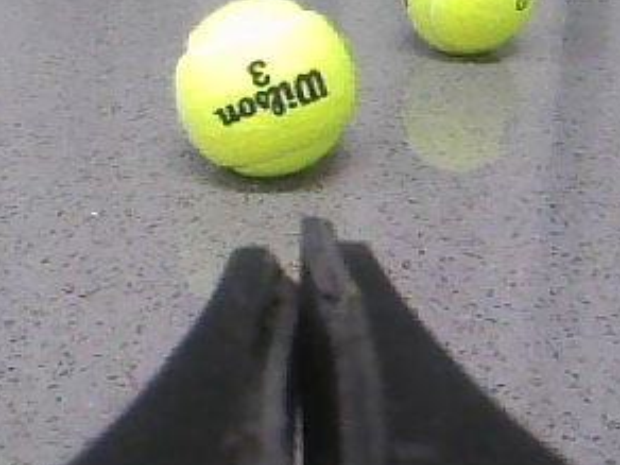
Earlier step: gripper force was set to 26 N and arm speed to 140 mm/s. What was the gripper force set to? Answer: The gripper force was set to 26 N.
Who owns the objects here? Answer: Can't tell from the photo.
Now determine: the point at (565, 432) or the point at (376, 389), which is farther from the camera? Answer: the point at (565, 432)
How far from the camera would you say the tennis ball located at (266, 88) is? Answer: 362 mm
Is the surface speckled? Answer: Yes, the surface has small dark specks.
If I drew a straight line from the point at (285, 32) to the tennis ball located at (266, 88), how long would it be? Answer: 23 mm
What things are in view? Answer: Two tennis balls, dark gripper fingers, speckled grey surface.
